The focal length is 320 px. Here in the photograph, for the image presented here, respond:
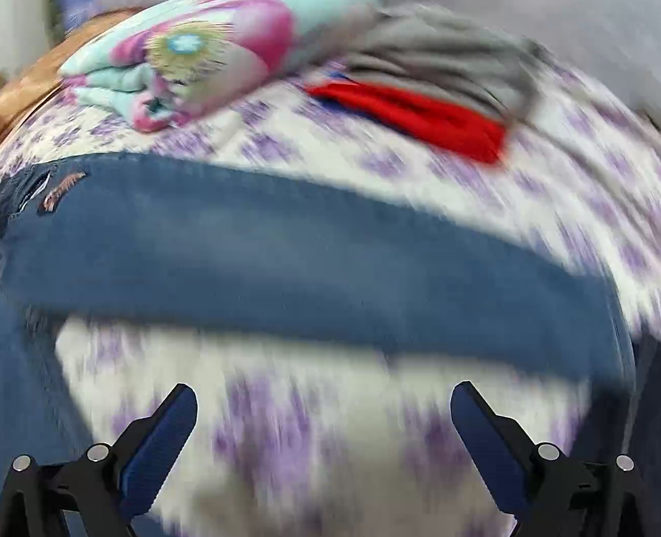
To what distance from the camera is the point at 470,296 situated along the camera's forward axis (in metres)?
0.18

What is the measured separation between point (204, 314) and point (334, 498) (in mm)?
125

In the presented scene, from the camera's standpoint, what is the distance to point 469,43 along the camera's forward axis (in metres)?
0.26

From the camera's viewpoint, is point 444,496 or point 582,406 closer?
point 444,496

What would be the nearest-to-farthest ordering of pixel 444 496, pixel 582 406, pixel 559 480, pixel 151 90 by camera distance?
pixel 559 480
pixel 444 496
pixel 582 406
pixel 151 90

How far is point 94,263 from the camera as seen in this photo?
182 mm

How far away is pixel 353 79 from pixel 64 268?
35.2 centimetres

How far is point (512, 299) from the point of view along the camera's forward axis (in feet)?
0.59

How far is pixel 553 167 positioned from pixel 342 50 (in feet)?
0.99

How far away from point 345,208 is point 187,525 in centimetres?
22.7

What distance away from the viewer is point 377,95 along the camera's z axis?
30.6 centimetres

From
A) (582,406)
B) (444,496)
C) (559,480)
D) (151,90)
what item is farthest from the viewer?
(151,90)

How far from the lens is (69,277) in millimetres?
173

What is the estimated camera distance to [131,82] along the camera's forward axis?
274 millimetres

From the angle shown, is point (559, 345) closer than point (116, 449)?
No

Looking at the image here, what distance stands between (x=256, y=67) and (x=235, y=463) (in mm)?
387

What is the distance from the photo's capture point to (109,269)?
0.599ft

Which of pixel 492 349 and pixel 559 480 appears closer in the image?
pixel 559 480

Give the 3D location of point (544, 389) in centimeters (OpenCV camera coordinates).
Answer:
(14.3, 7.7, 16.2)

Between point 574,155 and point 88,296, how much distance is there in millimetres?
522

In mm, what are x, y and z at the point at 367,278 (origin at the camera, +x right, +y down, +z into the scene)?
(23, 6, 190)

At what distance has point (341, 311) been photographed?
182 millimetres

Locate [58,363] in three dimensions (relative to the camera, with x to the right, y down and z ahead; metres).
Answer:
(-0.180, 0.057, 0.143)
